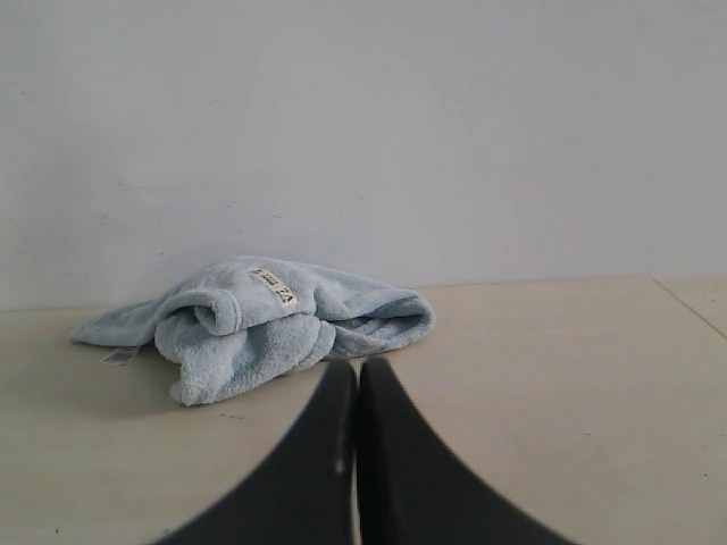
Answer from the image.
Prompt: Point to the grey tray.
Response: I'd need a view that shows the grey tray, and this one doesn't.

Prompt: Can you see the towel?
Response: yes

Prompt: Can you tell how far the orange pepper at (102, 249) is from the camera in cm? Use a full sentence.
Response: I can't answer that: there isn't an orange pepper in the photo.

